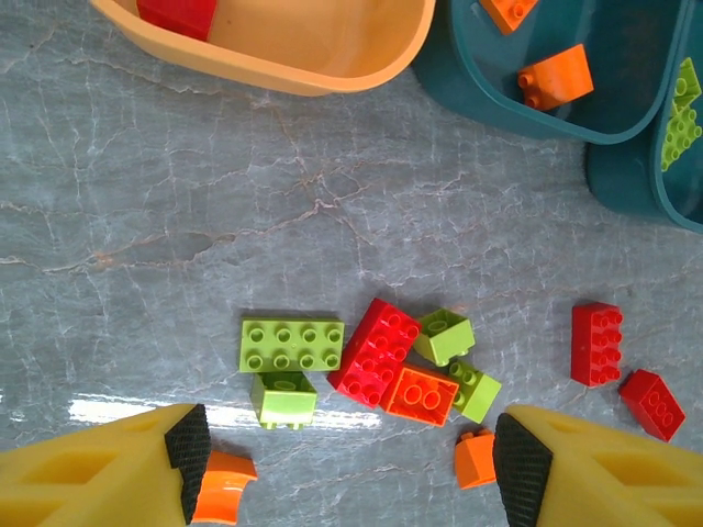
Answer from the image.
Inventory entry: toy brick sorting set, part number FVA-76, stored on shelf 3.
Q: Planning a pinch grasp: is the yellow-green eight-stud brick at column 291, row 345 narrower than the 2.1 inches finger gap?
A: yes
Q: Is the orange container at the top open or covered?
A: The orange container is open.
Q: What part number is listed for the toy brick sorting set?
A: The part number listed is FVA-76.
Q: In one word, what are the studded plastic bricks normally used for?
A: Building
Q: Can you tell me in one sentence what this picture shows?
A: Red, green and orange toy building bricks lie scattered on a grey marbled surface, with an orange container and teal containers holding more bricks at the top and yellow gripper fingers at the bottom.
